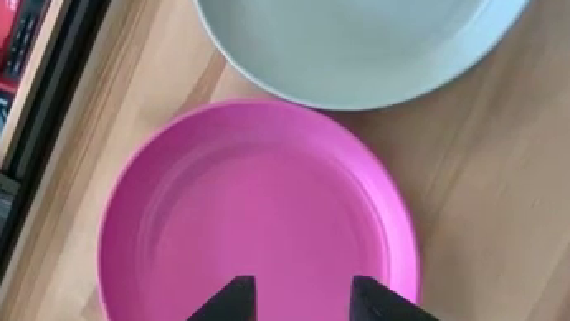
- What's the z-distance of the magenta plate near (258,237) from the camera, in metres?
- 0.329 m
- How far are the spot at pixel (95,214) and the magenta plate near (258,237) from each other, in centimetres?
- 12.0 cm
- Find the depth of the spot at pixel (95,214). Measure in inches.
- 14.3 in
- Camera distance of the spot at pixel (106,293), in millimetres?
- 328 mm
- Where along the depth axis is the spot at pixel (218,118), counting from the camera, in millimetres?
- 320 mm
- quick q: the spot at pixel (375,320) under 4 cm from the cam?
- nope
